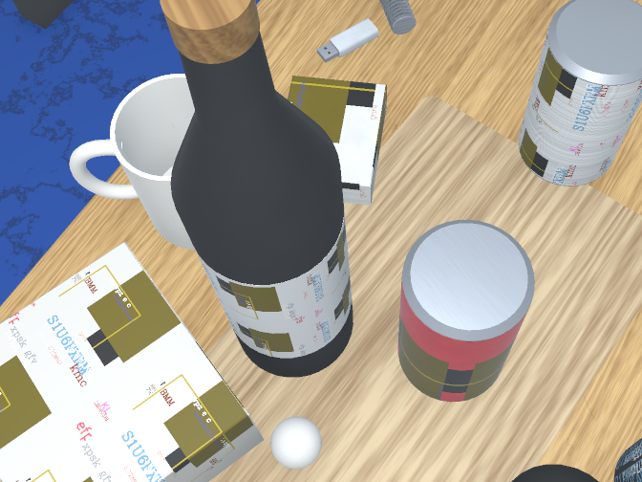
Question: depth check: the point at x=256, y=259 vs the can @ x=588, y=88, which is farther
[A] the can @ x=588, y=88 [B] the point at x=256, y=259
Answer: A

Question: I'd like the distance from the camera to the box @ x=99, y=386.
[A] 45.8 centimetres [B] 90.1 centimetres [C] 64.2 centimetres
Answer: A

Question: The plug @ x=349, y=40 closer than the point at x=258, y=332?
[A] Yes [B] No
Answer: B

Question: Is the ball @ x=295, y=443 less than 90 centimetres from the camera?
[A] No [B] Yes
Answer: B

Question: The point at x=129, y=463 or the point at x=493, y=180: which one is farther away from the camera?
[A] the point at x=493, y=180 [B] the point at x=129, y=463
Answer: A

